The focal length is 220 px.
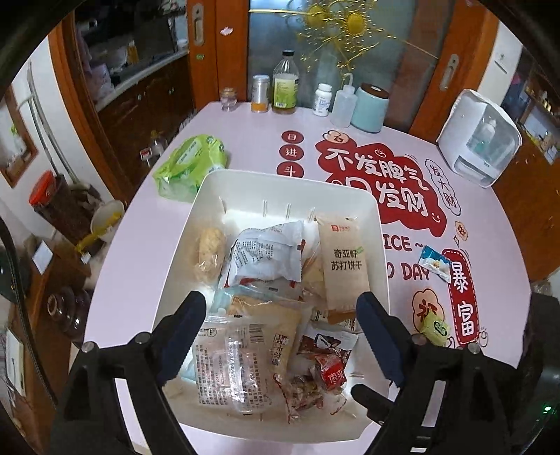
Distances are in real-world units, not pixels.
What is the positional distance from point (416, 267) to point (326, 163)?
286mm

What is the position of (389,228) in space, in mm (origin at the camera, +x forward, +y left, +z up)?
(368, -208, 17)

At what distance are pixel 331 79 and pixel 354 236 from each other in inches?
22.37

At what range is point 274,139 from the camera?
480 millimetres

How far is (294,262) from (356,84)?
0.629 meters

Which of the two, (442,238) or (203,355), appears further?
(442,238)

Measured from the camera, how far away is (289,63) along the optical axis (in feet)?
1.431

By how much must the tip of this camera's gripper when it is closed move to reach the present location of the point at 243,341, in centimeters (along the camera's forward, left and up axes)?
(6.2, 3.5, -6.8)

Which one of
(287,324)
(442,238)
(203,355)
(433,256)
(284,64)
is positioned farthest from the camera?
(284,64)

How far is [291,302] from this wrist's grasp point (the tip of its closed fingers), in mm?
144

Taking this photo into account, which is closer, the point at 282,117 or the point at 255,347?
the point at 255,347

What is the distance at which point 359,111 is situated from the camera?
0.508 meters

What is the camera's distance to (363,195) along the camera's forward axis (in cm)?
28.8

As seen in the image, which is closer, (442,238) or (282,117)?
(442,238)

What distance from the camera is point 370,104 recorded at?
47.6 centimetres

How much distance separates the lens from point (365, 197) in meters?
0.288

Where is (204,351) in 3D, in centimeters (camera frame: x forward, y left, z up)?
(18.5, 7.4, -11.5)

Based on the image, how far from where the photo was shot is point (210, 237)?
0.261 meters

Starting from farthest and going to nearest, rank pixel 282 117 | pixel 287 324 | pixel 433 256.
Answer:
pixel 282 117
pixel 433 256
pixel 287 324

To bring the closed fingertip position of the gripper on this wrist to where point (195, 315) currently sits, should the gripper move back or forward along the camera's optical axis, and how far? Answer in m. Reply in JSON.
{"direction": "back", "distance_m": 0.037}

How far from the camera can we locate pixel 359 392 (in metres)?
0.119

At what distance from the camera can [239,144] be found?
1.516 feet

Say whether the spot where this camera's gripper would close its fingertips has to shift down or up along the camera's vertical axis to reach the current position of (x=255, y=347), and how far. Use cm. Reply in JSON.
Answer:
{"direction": "down", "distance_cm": 7.4}

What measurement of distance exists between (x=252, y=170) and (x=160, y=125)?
1.428 meters

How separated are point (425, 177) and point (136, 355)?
0.651 metres

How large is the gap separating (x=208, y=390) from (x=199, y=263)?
0.148 metres

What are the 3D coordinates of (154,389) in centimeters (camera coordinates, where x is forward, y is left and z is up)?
(4.6, 3.8, -4.7)
